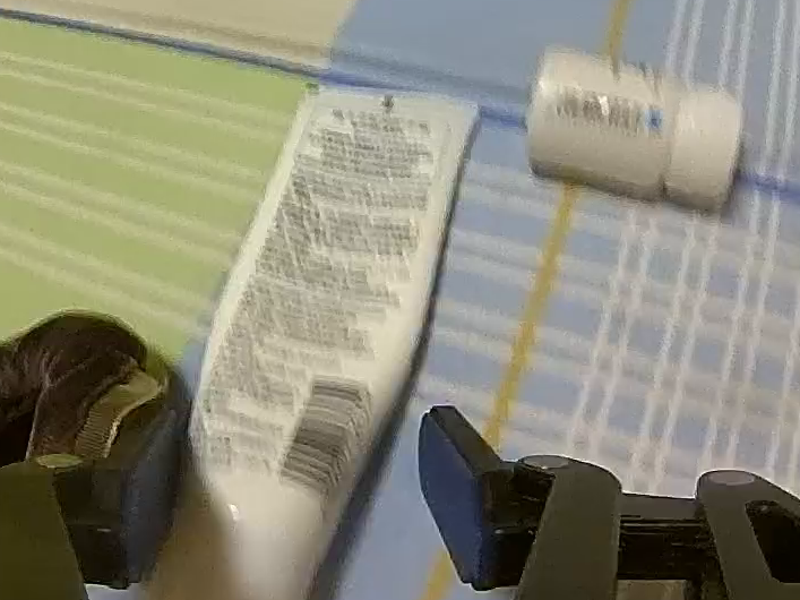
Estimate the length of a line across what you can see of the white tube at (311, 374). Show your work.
True size ≈ 4.2 cm
Edges: (205, 347), (404, 399)
Apparent size = √((404 − 205)² + (399 − 347)²) = 206 px
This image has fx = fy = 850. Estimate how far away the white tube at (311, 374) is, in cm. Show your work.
Distance from the camera = focal length × true size / apparent size = 850 × 4.2 / 206 = 17.3 cm
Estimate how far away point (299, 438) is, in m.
0.16
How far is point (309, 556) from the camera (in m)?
0.15
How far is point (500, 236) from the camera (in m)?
0.19
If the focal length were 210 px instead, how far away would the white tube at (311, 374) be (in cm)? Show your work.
Distance from the camera = focal length × true size / apparent size = 210 × 4.2 / 206 = 4.3 cm
